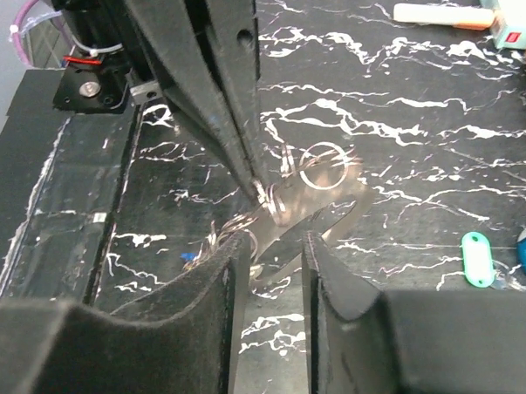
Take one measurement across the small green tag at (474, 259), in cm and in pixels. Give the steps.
True size ≈ 2.4 cm
Edges: (463, 262), (491, 257)
Apparent size = √((491 - 463)² + (262 - 257)²) = 28 px
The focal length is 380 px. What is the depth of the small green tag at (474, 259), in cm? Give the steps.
Distance = focal length × true size / apparent size = 380 × 2.4 / 28 = 32.6 cm
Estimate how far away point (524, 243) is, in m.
0.312
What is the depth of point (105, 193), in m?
0.335
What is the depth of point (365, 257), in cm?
31.5
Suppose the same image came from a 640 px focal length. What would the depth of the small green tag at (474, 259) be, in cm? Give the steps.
Distance = focal length × true size / apparent size = 640 × 2.4 / 28 = 54.9 cm
